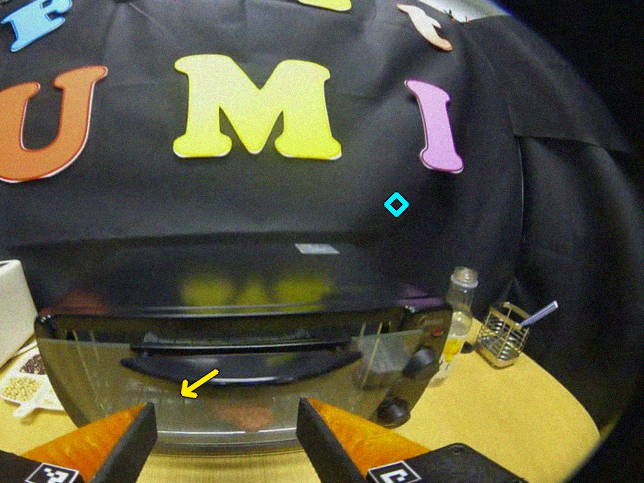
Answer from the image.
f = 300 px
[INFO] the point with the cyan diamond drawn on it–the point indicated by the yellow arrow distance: 592 mm.
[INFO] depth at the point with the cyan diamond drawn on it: 643 mm.
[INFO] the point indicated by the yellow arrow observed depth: 148 mm.
